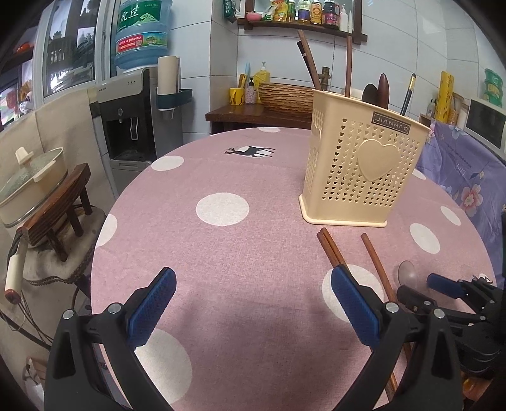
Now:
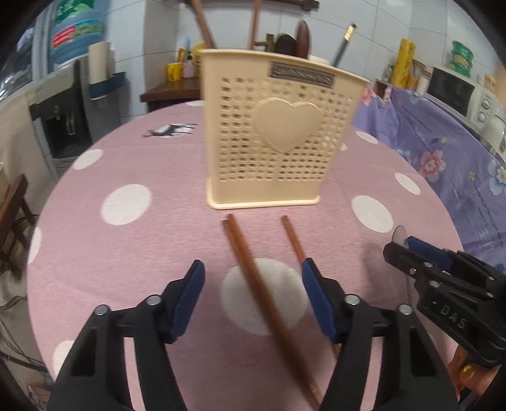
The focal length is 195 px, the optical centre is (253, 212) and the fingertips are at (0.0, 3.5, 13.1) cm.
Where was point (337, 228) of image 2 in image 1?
[400, 247]
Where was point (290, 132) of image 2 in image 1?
[378, 166]
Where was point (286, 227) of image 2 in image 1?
[365, 242]
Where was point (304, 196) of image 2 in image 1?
[376, 220]
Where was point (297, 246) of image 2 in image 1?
[376, 257]
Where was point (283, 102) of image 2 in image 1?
[377, 143]
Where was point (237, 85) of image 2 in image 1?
[351, 126]
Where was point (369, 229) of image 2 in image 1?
[423, 250]
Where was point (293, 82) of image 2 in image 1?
[385, 128]
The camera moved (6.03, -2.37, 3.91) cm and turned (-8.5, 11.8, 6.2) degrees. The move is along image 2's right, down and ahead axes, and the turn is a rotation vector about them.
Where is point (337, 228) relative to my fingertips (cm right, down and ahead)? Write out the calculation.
Same point in image 1: (400, 247)
Lens distortion: too large to triangulate
Estimated depth: about 20.5 cm
Right of the camera: about 9.5 cm
Down from the camera: about 1.8 cm
From the fingertips = (right, down, depth) - fingertips = (9.5, 1.8, 20.5) - (0.0, 3.5, 13.1) = (9.5, -1.7, 7.4) cm
If I closed now, would that point be between the fingertips? no
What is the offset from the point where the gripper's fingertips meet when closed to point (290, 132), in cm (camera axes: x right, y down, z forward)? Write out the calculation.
Same point in image 1: (378, 166)
Lens distortion: too large to triangulate
Estimated depth: about 15.0 cm
Right of the camera: about 3.1 cm
Down from the camera: about -6.6 cm
From the fingertips = (right, down, depth) - fingertips = (3.1, -6.6, 15.0) - (0.0, 3.5, 13.1) = (3.1, -10.1, 1.9) cm
If I closed now, would that point be between the fingertips? no
